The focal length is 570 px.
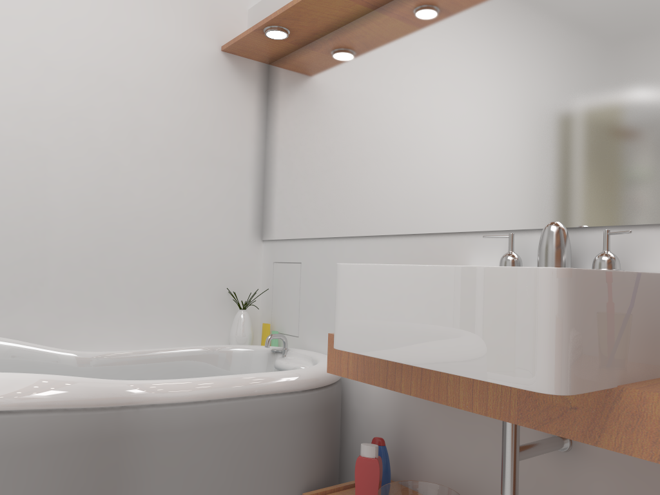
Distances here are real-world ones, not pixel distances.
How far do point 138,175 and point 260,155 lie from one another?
62cm

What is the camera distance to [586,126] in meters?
1.51

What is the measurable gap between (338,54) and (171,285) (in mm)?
1239

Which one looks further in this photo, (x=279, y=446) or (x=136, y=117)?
(x=136, y=117)

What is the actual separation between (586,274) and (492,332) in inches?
7.6

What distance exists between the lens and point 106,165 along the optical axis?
2.39 m

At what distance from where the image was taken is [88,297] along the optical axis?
2.34m

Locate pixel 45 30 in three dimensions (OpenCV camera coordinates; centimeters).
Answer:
(-112, -85, 225)

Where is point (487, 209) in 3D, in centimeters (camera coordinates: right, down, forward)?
(48, -12, 175)

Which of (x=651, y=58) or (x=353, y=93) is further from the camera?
(x=353, y=93)

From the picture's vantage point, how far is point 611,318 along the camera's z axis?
3.47 feet

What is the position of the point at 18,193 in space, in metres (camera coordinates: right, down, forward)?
(-1.19, -0.21, 2.19)

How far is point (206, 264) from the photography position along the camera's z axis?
2655 mm

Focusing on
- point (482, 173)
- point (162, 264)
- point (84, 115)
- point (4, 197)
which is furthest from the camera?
point (162, 264)

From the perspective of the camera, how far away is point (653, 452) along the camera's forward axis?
1.01m

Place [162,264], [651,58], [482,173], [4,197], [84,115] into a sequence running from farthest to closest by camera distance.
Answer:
[162,264]
[84,115]
[4,197]
[482,173]
[651,58]

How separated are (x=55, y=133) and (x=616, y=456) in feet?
7.27

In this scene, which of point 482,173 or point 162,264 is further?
point 162,264

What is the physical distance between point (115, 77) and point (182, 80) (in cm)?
30

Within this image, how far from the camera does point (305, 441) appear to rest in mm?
1874

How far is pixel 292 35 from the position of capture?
251 cm

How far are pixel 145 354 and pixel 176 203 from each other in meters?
0.70

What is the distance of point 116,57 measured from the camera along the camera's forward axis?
2.42 m
